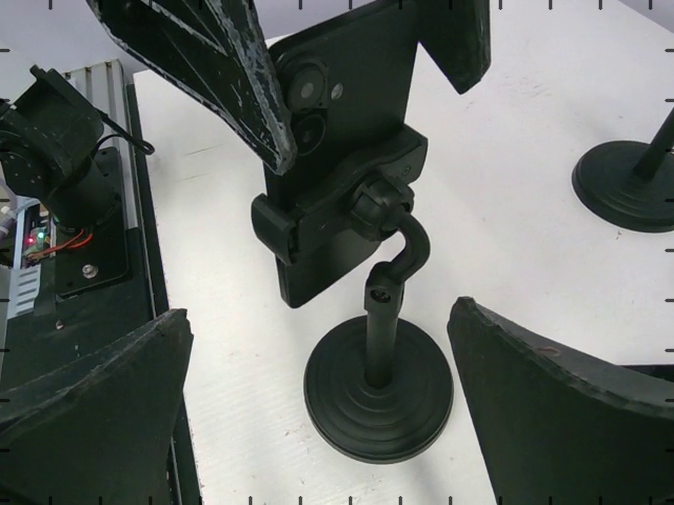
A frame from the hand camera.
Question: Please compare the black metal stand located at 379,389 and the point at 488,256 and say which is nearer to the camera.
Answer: The black metal stand located at 379,389

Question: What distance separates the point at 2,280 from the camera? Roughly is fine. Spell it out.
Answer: Seventeen inches

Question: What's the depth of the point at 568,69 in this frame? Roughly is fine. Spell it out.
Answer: Twenty-three inches

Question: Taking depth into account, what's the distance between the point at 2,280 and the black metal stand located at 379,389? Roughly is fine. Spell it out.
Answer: Fifteen inches

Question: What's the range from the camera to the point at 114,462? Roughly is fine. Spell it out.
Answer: Four inches

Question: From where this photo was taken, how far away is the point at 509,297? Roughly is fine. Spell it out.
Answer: Fifteen inches

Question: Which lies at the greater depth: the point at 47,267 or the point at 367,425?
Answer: The point at 47,267

